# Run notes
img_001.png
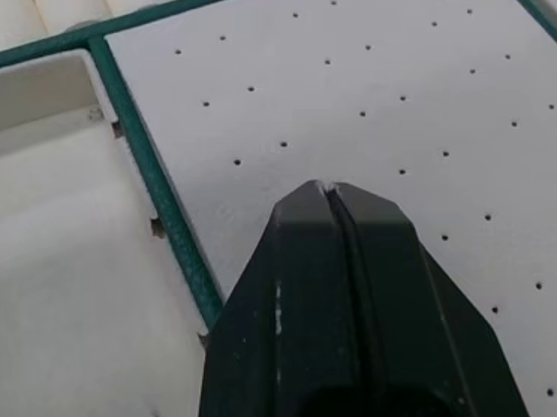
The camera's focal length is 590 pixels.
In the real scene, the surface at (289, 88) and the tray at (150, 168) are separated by 3.3 cm, point to point.
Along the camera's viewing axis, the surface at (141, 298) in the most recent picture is 10.4 cm out.
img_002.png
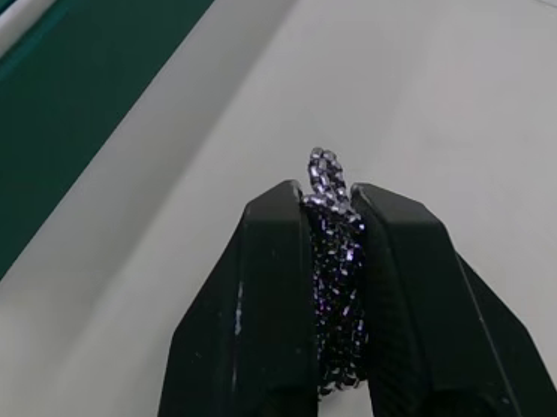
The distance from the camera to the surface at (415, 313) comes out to 6.6 cm.
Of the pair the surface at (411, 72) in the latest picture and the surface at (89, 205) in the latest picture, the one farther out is the surface at (411, 72) in the latest picture.
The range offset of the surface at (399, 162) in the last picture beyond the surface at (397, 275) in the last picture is 12.0 cm.
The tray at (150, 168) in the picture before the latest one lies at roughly 10.2 cm from the camera.
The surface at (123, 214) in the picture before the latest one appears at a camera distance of 10.9 cm.
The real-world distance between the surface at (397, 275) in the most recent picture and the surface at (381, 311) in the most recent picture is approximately 0.7 cm.
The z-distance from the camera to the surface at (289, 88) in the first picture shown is 11.6 cm.
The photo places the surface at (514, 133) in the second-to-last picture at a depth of 11.5 cm.
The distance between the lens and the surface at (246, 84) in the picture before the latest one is 11.4 cm.
